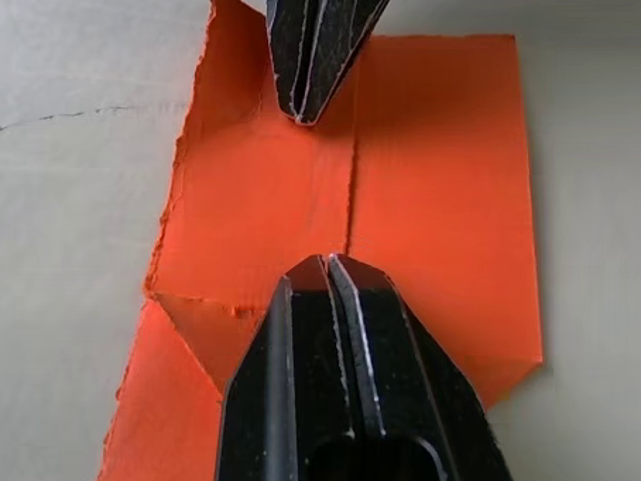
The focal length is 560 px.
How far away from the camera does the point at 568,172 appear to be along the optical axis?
0.117 metres

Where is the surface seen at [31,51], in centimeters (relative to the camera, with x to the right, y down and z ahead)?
(-7.4, -4.8, 13.6)

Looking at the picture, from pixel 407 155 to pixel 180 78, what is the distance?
2.25 inches

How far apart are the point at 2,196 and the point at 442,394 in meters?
0.101

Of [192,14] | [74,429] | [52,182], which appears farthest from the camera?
[192,14]

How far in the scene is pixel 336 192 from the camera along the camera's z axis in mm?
113

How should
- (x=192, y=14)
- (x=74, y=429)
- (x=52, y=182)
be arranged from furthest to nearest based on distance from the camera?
1. (x=192, y=14)
2. (x=52, y=182)
3. (x=74, y=429)

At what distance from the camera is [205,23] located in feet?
0.456

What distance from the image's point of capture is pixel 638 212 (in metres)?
0.113

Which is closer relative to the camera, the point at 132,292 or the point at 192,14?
the point at 132,292

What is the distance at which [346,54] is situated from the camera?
4.23 inches

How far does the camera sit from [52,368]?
98 millimetres

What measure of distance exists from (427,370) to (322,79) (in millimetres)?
65

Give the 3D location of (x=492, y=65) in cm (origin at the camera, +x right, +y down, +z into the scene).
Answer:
(3.9, -4.0, 12.8)

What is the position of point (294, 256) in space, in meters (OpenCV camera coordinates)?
(-0.005, 0.003, 0.106)

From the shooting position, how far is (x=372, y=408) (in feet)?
0.200

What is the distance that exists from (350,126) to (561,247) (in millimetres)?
49

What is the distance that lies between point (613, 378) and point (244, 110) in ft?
0.292

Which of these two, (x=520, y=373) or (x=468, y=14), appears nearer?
(x=520, y=373)

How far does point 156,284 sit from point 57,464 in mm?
35

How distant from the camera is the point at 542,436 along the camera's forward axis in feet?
0.305

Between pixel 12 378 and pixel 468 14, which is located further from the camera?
pixel 468 14

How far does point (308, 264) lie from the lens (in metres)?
0.095
